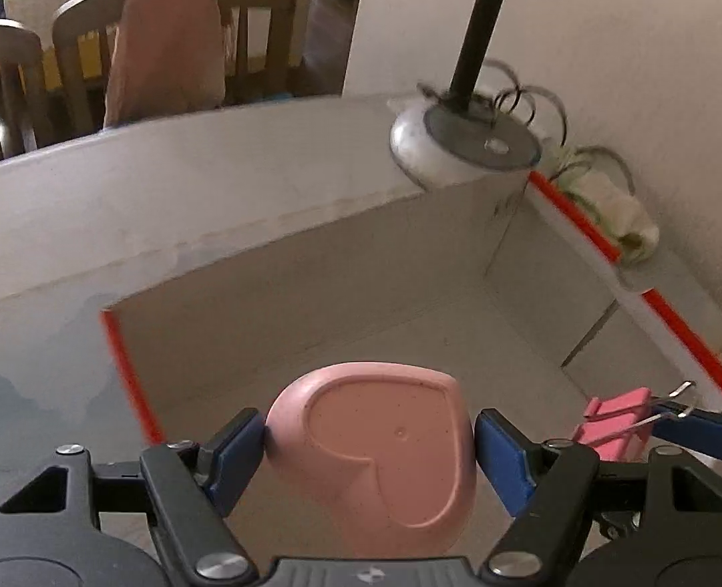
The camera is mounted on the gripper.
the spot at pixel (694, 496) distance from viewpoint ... 7.3 cm.
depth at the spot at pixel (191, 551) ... 6.2 cm.
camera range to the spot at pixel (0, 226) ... 34.9 cm.
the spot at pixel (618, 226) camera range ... 46.7 cm.
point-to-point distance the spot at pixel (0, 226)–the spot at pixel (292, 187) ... 27.0 cm.
